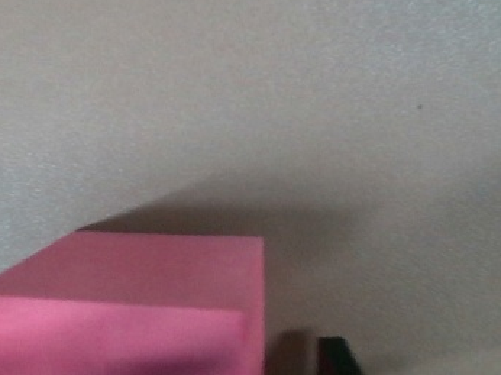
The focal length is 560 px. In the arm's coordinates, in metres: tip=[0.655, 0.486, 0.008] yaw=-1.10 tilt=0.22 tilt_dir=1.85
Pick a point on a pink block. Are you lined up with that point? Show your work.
Pink block: pixel (118, 345)
Going straight down, the gripper lands at: (166, 349)
Error right in the picture ≈ 0.006 m (as if seen from straight overhead; perspective puts the point's pixel left of the landing spot)
Error up in the picture ≈ 0.025 m
Picture right, in the arm's axes = (cos(yaw), sin(yaw)) = (cos(-1.10), sin(-1.10)) = (0.454, -0.891)
Picture up, in the arm's axes = (-sin(yaw), cos(yaw)) = (0.891, 0.454)
Move = error right × picture right + error up × picture up = 0.006 × (0.454, -0.891) + 0.025 × (0.891, 0.454) = (0.025, 0.006) m
New position = tip + move = (0.655, 0.486) + (0.025, 0.006) = (0.680, 0.492) m
Distance to move = √(0.025² + 0.006²) = 0.026 m
Lined up (within 0.02 m)? 0.026 ≥ 0.02, so no
